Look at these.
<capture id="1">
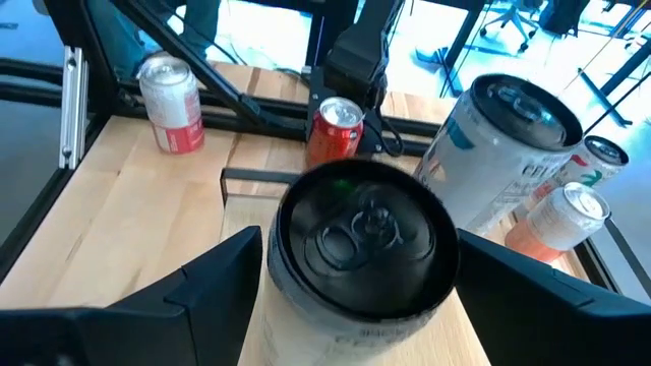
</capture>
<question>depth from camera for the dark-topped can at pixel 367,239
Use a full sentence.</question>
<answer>In camera coordinates, the dark-topped can at pixel 367,239 has a depth of 8.9 cm.</answer>
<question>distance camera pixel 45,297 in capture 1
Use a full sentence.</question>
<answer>The depth of pixel 45,297 in capture 1 is 32.9 cm.</answer>
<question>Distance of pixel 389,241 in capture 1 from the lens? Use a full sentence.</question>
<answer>The z-distance from the camera to pixel 389,241 in capture 1 is 8.9 cm.</answer>
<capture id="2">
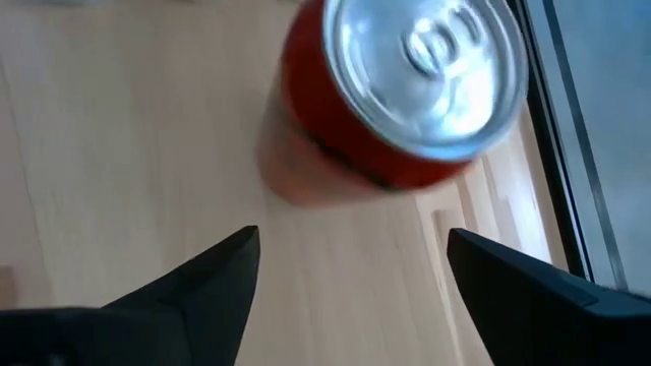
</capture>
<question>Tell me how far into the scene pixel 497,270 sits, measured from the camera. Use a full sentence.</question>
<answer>Pixel 497,270 lies at roughly 8.1 cm from the camera.</answer>
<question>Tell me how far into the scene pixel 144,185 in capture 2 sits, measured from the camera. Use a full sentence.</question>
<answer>Pixel 144,185 in capture 2 is at a depth of 16.5 cm.</answer>
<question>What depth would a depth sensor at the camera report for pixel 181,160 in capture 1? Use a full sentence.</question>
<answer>Along the camera's viewing axis, pixel 181,160 in capture 1 is 46.8 cm out.</answer>
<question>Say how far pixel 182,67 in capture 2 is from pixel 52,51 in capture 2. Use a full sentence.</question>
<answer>In the real scene, pixel 182,67 in capture 2 and pixel 52,51 in capture 2 are separated by 5.9 cm, point to point.</answer>
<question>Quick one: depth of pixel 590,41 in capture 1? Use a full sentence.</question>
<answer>The camera is separated from pixel 590,41 in capture 1 by 326.3 cm.</answer>
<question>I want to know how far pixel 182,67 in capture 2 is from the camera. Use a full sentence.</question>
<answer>The distance between the lens and pixel 182,67 in capture 2 is 17.7 cm.</answer>
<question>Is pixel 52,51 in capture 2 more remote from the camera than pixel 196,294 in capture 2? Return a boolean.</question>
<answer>True</answer>
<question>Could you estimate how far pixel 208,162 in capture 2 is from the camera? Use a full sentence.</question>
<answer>The camera depth at pixel 208,162 in capture 2 is 17.5 cm.</answer>
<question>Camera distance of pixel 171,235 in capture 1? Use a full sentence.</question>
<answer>Pixel 171,235 in capture 1 appears at a camera distance of 39.6 cm.</answer>
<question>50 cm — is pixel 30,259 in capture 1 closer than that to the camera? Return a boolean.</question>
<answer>True</answer>
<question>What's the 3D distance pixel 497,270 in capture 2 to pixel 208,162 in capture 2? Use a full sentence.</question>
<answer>The straight-line distance between pixel 497,270 in capture 2 and pixel 208,162 in capture 2 is 14.6 cm.</answer>
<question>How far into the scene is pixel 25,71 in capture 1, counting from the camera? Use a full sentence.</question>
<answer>Pixel 25,71 in capture 1 sits 49.4 cm from the camera.</answer>
